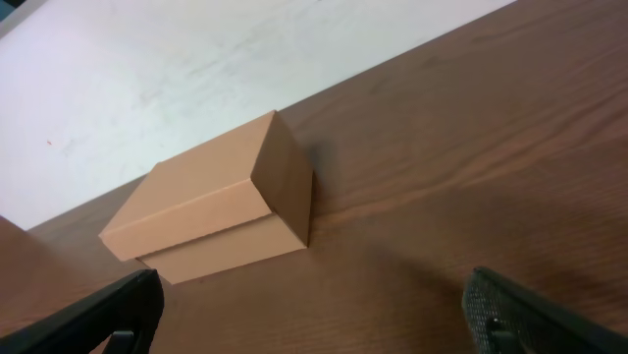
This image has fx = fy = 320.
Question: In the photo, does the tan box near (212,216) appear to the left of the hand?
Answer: Yes.

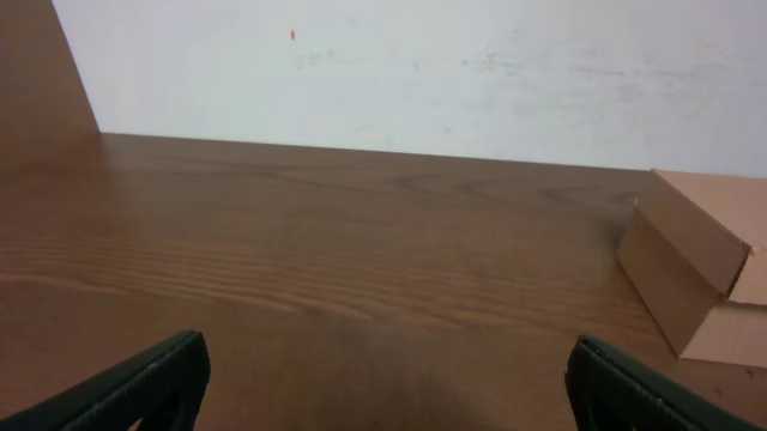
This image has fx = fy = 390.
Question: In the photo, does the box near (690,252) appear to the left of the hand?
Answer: No.

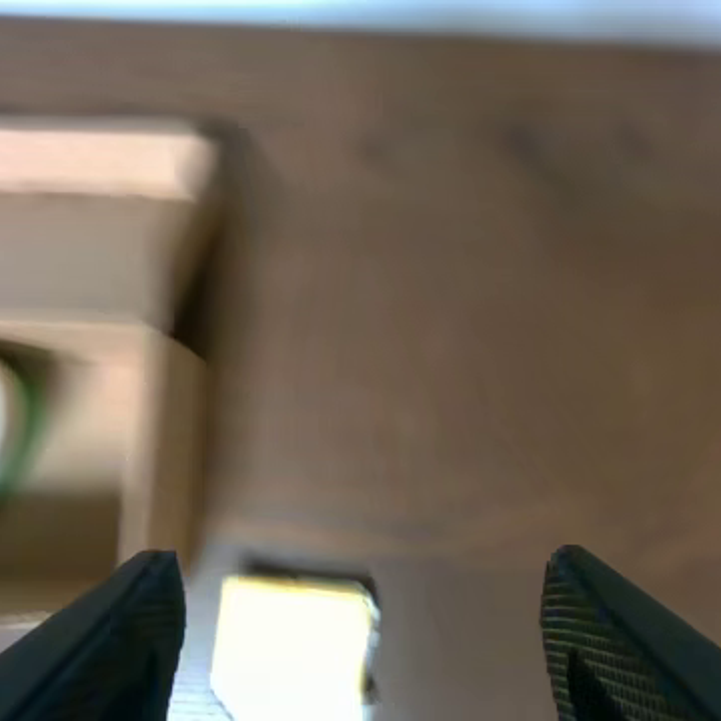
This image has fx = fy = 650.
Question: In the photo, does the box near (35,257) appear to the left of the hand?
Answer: Yes.

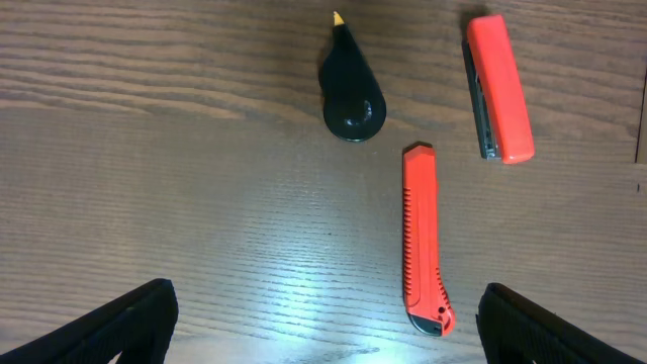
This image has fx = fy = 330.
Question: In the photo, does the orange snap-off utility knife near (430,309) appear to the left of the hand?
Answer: No.

